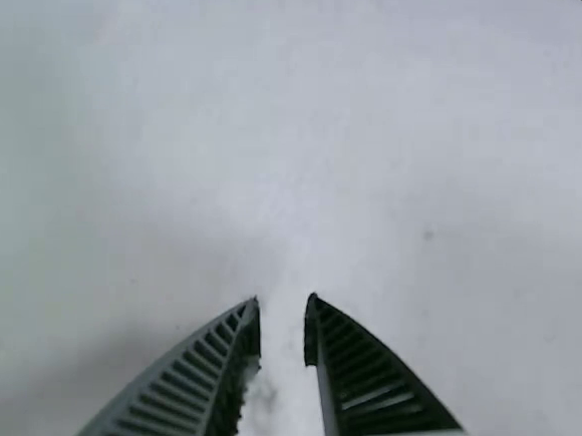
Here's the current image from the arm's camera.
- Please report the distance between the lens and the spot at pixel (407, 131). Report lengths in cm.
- Roughly 19.8 cm
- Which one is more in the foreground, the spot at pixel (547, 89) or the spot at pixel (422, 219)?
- The spot at pixel (422, 219)
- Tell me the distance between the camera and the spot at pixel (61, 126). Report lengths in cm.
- Roughly 17.1 cm
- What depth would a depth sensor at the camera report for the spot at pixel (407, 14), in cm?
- Roughly 22.2 cm
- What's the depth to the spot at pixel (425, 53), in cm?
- Roughly 21.5 cm
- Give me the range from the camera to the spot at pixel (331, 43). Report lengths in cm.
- Roughly 20.8 cm
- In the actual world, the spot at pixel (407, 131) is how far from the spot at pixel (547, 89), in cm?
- Roughly 7.9 cm
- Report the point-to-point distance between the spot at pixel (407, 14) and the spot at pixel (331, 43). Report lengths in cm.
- Roughly 4.5 cm
